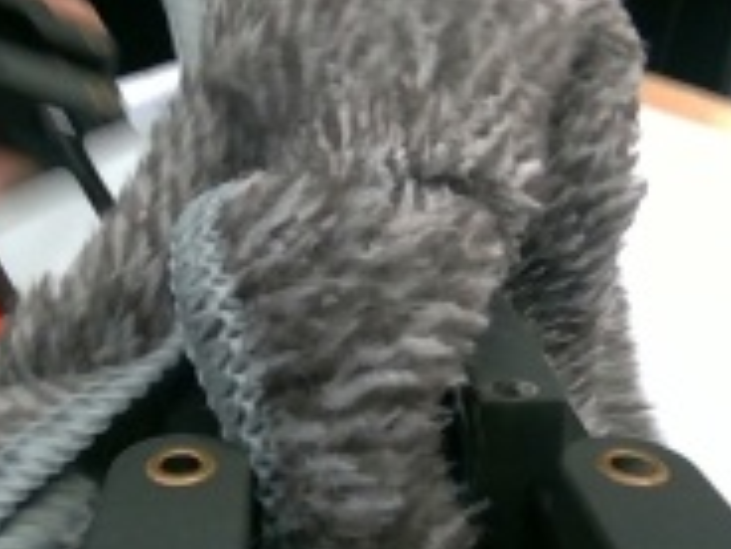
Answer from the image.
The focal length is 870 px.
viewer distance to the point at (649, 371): 0.310m.
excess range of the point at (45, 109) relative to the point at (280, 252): 0.089m.
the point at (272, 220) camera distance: 0.081m.
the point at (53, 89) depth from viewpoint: 0.168m.
